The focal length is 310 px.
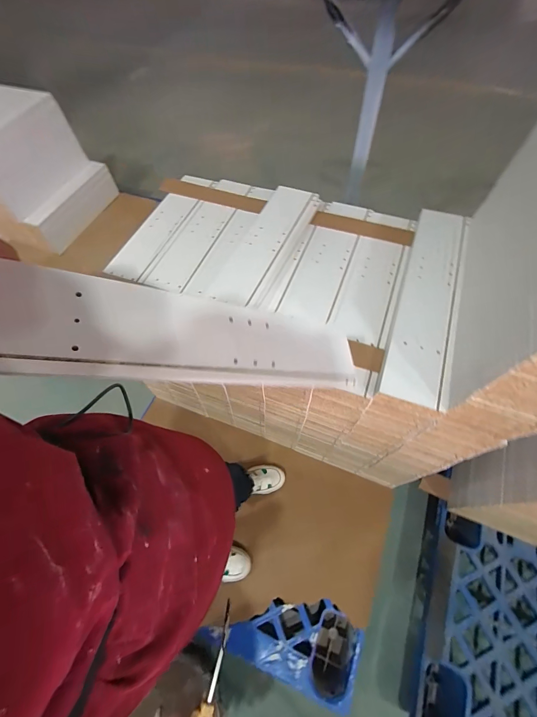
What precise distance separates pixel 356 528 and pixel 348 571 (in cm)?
11.7

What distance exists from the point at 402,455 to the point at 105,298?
771mm

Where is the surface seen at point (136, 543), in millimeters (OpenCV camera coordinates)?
(-123, 172, 292)

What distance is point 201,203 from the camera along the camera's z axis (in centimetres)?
91.7

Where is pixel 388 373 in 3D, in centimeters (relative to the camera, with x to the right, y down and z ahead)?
(23.2, 2.8, 60.5)

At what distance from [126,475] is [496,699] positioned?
118.8 centimetres

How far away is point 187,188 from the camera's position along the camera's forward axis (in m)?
0.95

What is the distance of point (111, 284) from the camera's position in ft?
1.20

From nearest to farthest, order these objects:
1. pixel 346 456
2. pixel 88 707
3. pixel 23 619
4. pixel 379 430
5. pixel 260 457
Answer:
pixel 23 619, pixel 88 707, pixel 379 430, pixel 346 456, pixel 260 457

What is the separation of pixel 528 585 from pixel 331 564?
58.6 cm

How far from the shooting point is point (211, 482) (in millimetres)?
494

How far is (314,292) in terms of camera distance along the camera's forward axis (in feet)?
2.49

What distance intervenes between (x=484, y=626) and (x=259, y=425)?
2.858ft

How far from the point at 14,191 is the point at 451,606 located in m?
2.30

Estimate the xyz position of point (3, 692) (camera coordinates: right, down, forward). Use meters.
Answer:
(-0.107, 0.135, 0.126)

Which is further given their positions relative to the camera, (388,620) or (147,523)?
(388,620)

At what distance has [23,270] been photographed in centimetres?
32.3

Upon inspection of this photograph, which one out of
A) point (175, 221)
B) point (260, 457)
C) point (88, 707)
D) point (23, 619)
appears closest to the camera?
point (23, 619)

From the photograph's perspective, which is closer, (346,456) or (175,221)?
(175,221)

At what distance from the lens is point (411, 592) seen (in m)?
1.04

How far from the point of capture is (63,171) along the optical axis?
4.934 ft

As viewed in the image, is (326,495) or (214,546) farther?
(326,495)

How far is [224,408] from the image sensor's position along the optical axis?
1035 mm
